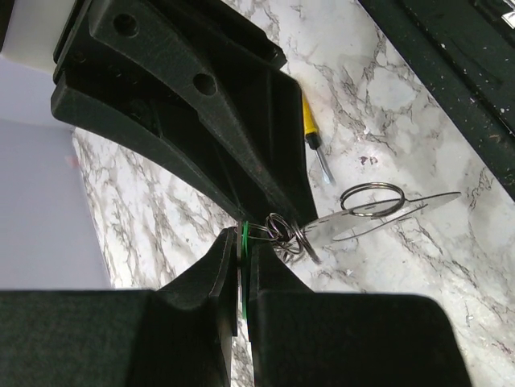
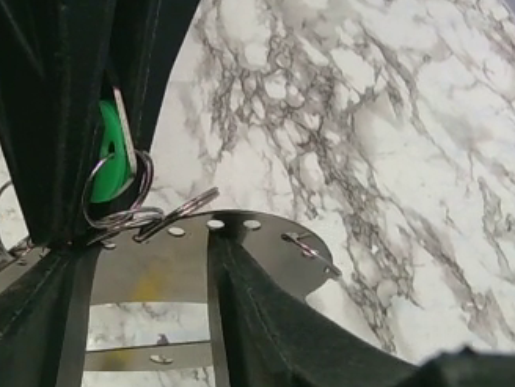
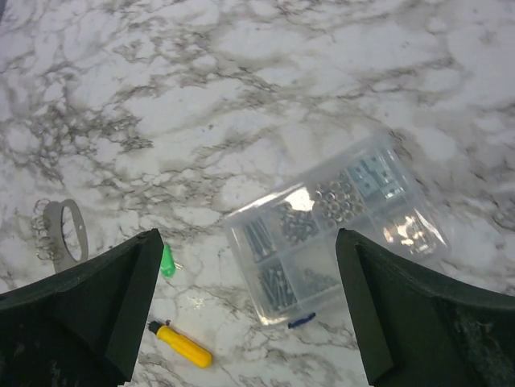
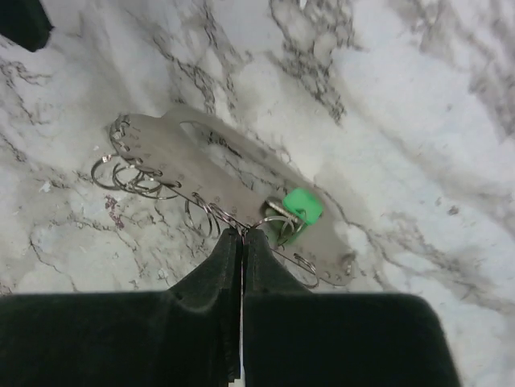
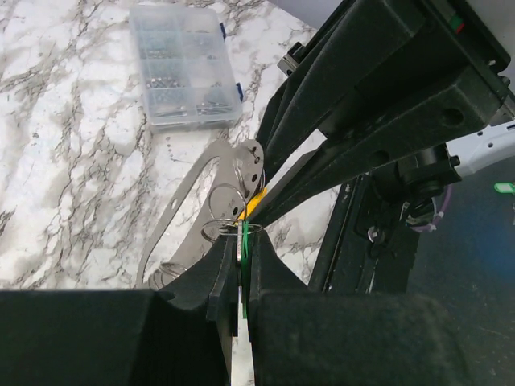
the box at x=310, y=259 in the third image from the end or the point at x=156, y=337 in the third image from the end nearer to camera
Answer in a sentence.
It looks like the box at x=310, y=259 in the third image from the end is nearer.
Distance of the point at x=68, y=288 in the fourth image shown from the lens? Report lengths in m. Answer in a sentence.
That's 0.218 m.
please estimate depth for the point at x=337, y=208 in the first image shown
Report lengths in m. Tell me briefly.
0.384 m, roughly.
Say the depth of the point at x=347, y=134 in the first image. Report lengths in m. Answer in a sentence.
It's about 0.378 m away.
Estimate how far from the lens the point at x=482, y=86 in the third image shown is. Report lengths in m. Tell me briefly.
Roughly 0.323 m from the viewpoint.
